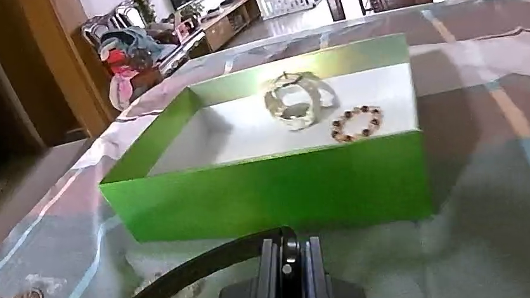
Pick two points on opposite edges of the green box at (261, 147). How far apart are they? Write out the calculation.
Actual span ~ 29.7 cm
Edges: (111, 170), (418, 125)
Apparent span = sqrt((418 - 111)**2 + (170 - 125)**2) = 310 px
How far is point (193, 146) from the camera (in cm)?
45.7
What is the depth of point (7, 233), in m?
2.384
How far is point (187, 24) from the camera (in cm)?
372.9
